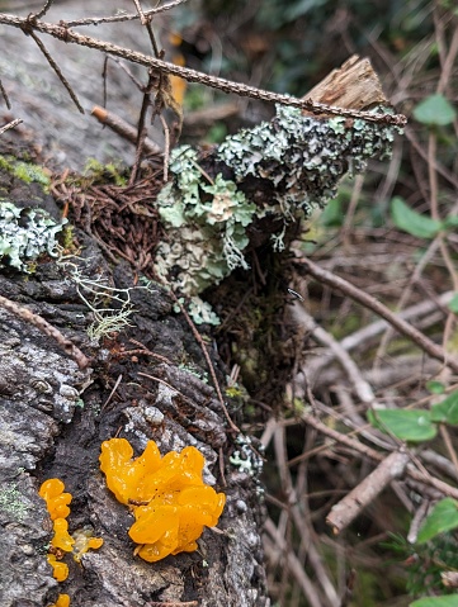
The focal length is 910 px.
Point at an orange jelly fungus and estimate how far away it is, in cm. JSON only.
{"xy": [161, 496], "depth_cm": 35.9}
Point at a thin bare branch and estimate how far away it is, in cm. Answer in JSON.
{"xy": [57, 71], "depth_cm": 39.6}
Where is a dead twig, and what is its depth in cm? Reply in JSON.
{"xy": [367, 491], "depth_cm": 45.0}
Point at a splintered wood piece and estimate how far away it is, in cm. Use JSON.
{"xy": [350, 86], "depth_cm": 41.6}
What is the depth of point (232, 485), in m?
0.40
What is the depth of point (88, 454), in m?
0.36
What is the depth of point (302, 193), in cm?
42.0
